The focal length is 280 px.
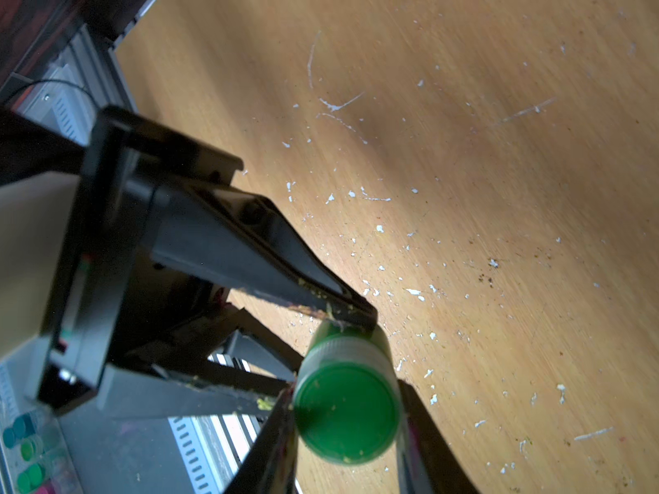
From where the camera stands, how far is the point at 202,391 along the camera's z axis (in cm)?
9.3

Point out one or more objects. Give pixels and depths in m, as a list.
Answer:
- lid (347, 414): 0.078 m

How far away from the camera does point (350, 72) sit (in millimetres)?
316

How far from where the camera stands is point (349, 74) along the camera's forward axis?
12.46 inches

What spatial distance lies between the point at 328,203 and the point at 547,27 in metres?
0.261

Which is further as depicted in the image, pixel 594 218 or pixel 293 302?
pixel 594 218

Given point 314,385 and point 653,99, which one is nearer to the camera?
point 314,385

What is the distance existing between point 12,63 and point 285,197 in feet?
1.809

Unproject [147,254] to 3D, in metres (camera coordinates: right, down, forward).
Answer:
(-0.057, 0.002, 0.088)

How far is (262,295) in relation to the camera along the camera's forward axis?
0.090m

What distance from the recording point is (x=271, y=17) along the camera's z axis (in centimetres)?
35.5

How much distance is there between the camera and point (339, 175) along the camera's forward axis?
12.58 inches

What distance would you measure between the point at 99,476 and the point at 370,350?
23.52 inches

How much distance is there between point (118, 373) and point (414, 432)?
0.092 m

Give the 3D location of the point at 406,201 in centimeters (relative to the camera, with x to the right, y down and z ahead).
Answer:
(8.3, -4.5, 29.3)

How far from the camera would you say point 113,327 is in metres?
0.089

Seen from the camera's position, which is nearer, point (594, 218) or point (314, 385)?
point (314, 385)

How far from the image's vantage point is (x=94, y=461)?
44.7cm
